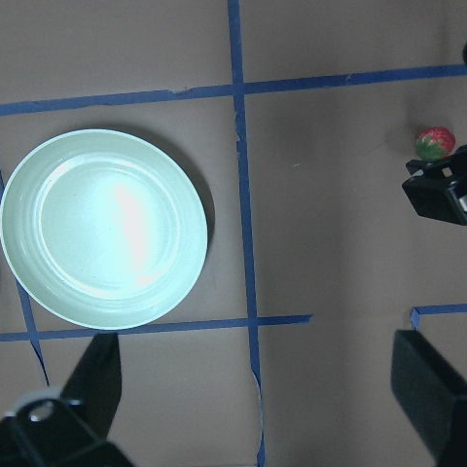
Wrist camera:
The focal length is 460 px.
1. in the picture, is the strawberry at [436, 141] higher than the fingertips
yes
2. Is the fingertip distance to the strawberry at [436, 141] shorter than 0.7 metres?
yes
